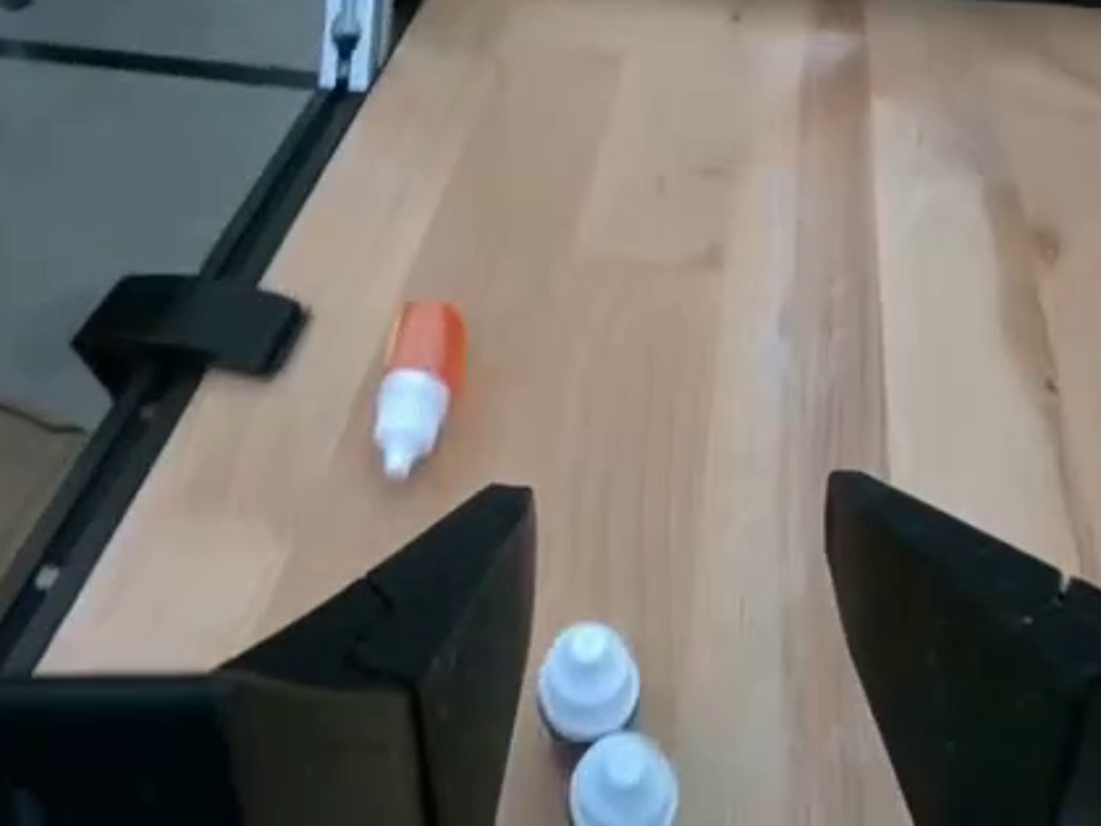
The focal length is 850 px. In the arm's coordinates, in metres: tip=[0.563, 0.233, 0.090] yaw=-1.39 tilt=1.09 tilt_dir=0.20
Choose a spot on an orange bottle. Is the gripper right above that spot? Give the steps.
Orange bottle: at (418, 381)
Going straight down, the gripper lands at: (669, 729)
Gap right in the picture ≈ -0.059 m
Gap up in the picture ≈ 0.077 m
Picture right, in the arm's axes = (cos(yaw), sin(yaw)) = (cos(-1.39), sin(-1.39)) = (0.180, -0.984)
Picture up, in the arm's axes = (-sin(yaw), cos(yaw)) = (0.984, 0.180)
Move = gap right · picture right + gap up · picture up = -0.059 · (0.180, -0.984) + 0.077 · (0.984, 0.180) = (0.065, 0.072) m
New position = tip + move = (0.563, 0.233) + (0.065, 0.072) = (0.628, 0.305) m
Distance to move = √(0.065² + 0.072²) = 0.097 m
Lined up (within 0.02 m)? 0.097 ≥ 0.02, so no
